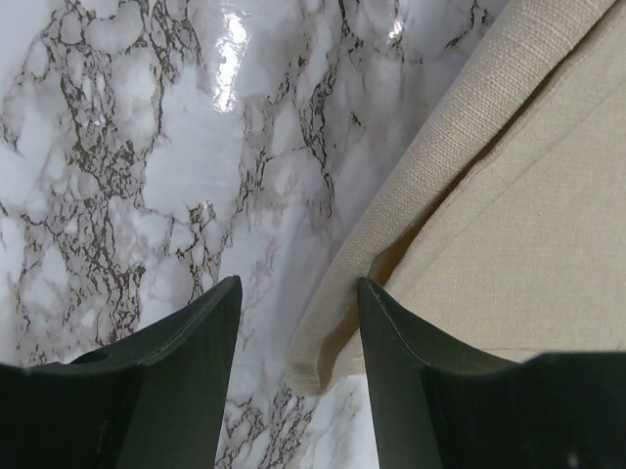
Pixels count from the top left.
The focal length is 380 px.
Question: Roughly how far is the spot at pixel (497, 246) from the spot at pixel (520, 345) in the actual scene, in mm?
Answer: 61 mm

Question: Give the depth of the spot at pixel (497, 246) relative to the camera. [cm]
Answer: 20.7 cm

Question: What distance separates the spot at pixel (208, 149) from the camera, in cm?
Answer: 17.2 cm

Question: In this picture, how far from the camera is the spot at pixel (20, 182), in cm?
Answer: 15.8 cm

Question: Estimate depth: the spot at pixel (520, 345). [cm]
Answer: 21.8 cm

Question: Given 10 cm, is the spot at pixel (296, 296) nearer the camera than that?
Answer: No

